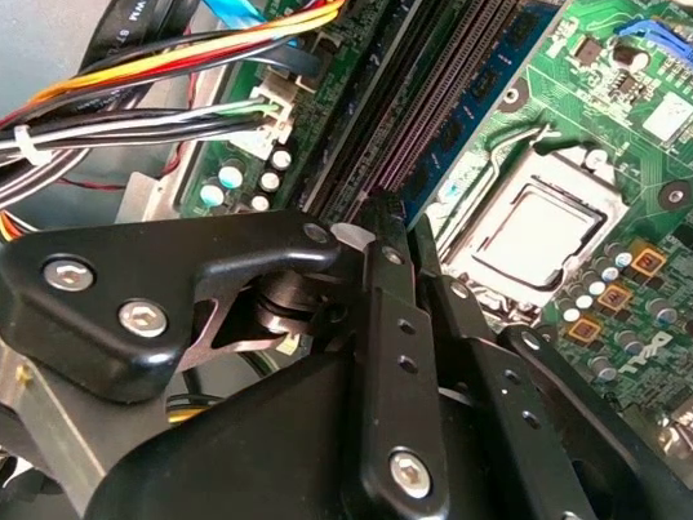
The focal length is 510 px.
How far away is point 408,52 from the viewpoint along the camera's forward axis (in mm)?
152

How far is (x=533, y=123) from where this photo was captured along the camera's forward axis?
0.168m

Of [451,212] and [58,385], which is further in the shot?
[451,212]

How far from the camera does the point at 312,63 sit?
0.131 meters

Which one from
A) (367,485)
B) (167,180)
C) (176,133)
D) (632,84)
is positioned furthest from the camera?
(167,180)

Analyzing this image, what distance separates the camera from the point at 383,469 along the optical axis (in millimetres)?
64

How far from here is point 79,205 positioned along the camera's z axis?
7.84 inches

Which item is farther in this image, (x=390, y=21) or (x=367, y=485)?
(x=390, y=21)

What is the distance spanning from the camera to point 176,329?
0.074 m

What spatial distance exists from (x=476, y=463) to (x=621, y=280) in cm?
15.2

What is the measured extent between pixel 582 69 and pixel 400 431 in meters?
0.140

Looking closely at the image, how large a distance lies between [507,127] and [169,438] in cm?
14.6

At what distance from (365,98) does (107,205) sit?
0.115 meters

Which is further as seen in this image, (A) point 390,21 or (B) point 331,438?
(A) point 390,21

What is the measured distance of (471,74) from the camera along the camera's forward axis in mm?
156

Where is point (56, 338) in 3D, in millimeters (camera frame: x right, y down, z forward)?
(-38, 10, 68)

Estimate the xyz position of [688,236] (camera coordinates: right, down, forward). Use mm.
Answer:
(128, -9, 188)

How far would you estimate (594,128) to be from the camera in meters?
0.170

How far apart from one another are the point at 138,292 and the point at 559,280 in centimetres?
16.3

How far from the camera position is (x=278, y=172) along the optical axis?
168mm

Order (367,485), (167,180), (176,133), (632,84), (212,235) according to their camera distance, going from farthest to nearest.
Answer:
1. (167,180)
2. (632,84)
3. (176,133)
4. (212,235)
5. (367,485)

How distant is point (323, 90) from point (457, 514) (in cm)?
13.0

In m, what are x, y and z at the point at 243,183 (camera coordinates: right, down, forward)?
(-0.036, -0.026, 0.178)
